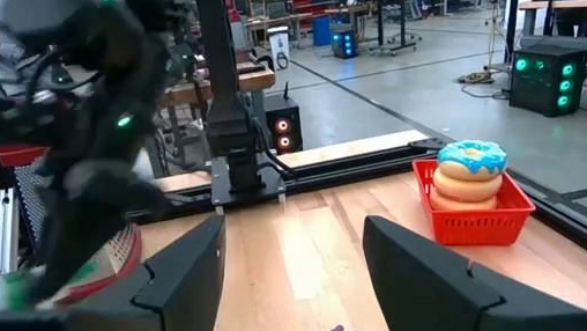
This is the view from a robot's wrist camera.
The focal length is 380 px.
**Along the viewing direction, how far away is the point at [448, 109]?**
Somewhere near 3.29m.

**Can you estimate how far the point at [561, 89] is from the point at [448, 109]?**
I get 0.76m.

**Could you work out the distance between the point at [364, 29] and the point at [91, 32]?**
Straight line: 5.68m.

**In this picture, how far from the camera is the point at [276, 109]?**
Maybe 2.37m.

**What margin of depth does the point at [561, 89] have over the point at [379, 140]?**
Around 2.05m deeper.

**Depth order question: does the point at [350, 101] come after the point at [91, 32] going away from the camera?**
Yes

